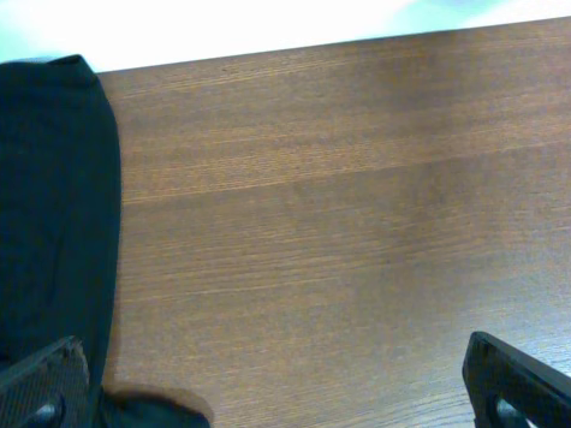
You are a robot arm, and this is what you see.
Q: Determine the left-right offset of the black garment near 6,152 from the fingertips.
A: Left by 0.277 m
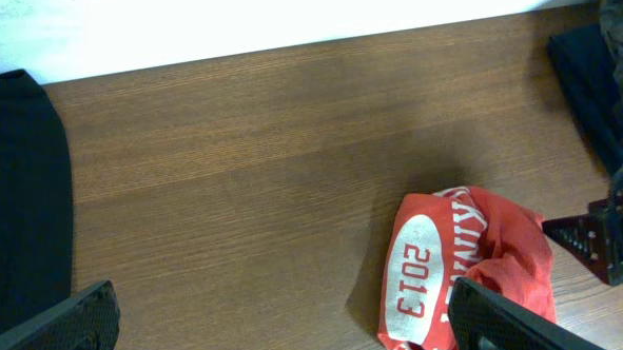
Q: Determine the left-right offset of the black garment near 10,186 from the fingertips.
A: Left by 0.298 m
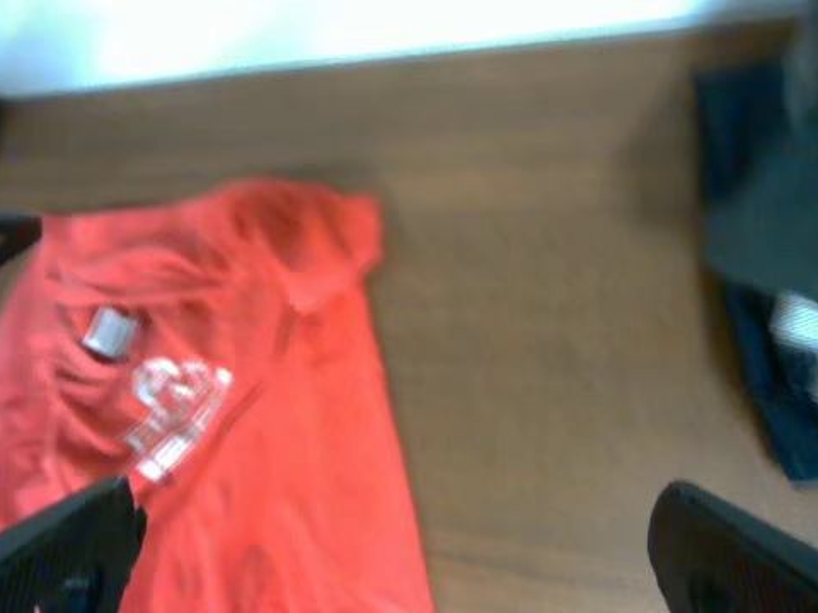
Q: Determine the left-right offset of the T-shirt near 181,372 from the fingertips.
A: Left by 0.173 m
